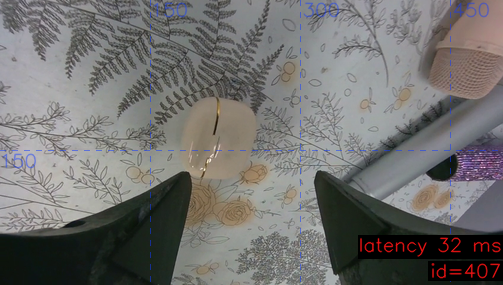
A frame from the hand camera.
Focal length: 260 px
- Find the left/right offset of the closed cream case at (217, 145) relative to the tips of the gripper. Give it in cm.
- 1.9 cm to the left
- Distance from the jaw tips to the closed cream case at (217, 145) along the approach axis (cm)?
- About 0.9 cm
